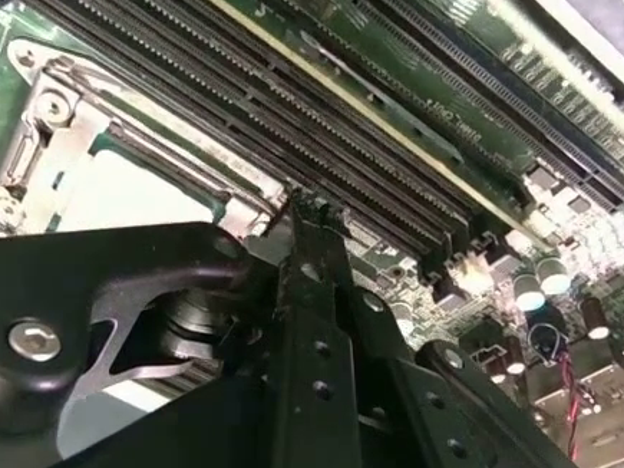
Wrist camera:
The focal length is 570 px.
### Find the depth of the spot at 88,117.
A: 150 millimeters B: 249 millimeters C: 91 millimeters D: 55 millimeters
A

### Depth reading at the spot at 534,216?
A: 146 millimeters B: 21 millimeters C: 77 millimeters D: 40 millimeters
A

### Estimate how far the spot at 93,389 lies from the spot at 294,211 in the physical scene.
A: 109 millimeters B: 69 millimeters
B

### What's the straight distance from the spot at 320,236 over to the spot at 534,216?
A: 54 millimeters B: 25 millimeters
A

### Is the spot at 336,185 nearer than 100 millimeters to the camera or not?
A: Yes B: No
B

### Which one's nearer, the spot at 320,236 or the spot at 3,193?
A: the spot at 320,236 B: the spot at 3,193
A

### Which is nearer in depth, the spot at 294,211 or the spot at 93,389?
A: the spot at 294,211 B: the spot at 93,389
B

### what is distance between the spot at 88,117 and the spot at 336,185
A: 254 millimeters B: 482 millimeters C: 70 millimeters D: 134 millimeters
C

